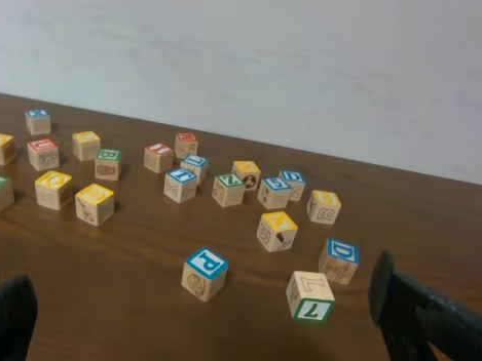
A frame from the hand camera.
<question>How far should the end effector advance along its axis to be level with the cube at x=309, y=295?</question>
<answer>14.4 centimetres</answer>
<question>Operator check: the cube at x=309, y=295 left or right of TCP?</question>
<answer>Right</answer>
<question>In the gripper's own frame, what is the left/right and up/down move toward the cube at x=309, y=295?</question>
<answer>9.2 centimetres right; 13.2 centimetres down</answer>
